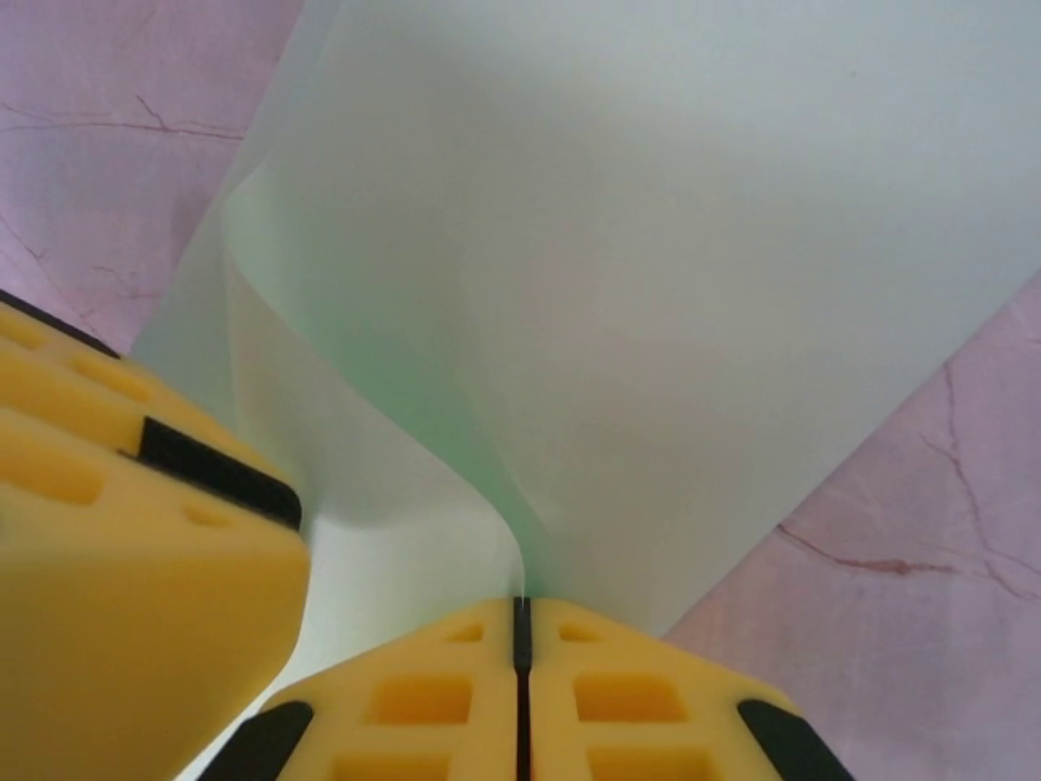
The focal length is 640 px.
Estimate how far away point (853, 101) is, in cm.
7.2
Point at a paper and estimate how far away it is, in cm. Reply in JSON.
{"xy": [588, 269], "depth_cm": 8.5}
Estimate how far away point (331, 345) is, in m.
0.100
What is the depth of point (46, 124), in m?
0.113
